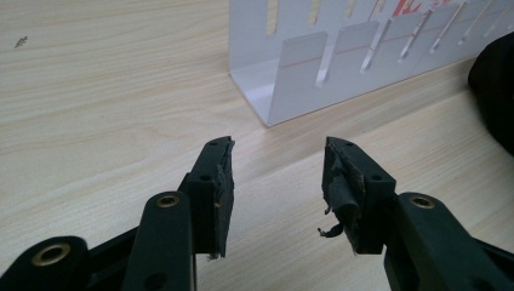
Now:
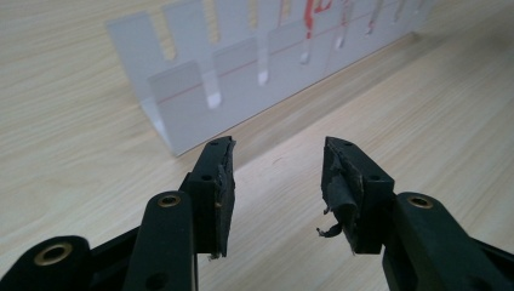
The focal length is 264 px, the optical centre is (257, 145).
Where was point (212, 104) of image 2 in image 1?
[318, 81]
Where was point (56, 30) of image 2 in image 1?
out of view
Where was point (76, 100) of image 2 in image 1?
[169, 59]
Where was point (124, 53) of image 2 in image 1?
[236, 19]
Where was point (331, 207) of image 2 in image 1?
on the gripper
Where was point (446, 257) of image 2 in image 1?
on the gripper
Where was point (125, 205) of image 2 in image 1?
hidden
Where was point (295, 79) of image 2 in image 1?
[386, 73]
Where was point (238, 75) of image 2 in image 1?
[349, 56]
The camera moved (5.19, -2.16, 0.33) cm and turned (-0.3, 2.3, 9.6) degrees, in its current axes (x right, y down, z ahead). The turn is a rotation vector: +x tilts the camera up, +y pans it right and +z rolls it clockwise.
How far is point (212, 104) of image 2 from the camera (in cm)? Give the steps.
Match in image 1: (318, 81)
Lens distortion: small
Corrected for the turn = (318, 81) rotated by (0.3, -2.3, -9.6) degrees = (296, 72)
Shift in x = 296 - 212 = 84 px
Pixels from centre = 296 - 257 = 39 px
Depth = (focal length * move right - pixels from centre * move ahead) / shift = (264 * 5.19 - 39 * 0.33) / 84 = (1370.16 - 12.87) / 84 = 1357.29 / 84 = 16.2 cm
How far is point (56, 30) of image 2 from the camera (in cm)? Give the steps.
Match in image 1: out of view, so can't triangulate
Depth: about 26.4 cm
